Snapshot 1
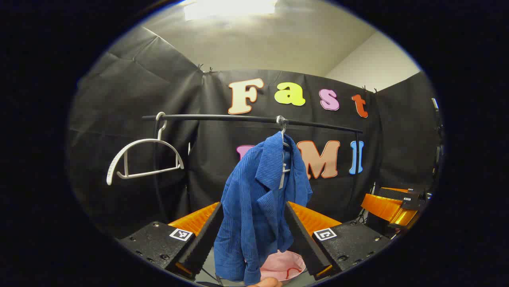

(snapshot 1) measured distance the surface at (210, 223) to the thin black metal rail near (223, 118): 0.286 metres
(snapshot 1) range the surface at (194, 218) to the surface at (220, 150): 0.697 metres
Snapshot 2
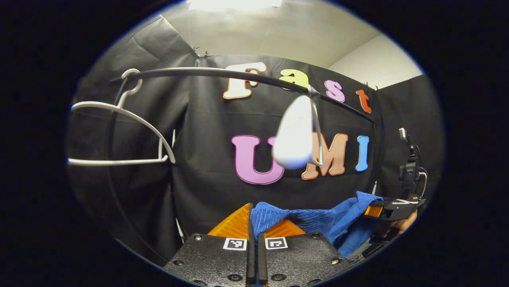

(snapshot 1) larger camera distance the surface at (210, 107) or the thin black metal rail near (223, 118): The surface at (210, 107)
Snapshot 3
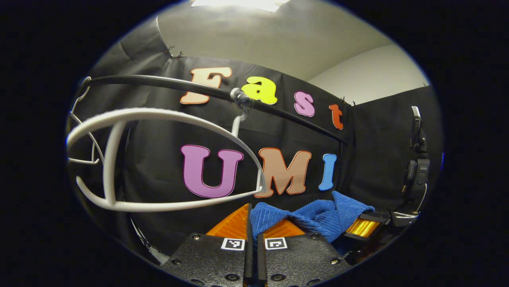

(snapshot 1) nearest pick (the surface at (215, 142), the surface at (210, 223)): The surface at (210, 223)
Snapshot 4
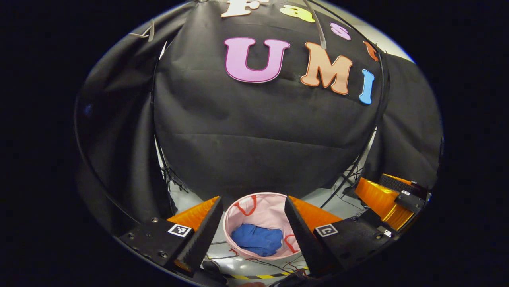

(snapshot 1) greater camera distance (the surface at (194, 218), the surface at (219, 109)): The surface at (219, 109)
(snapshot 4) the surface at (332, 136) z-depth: 0.647 metres
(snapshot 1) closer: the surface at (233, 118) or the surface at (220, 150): The surface at (233, 118)
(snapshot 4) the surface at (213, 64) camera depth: 0.424 metres
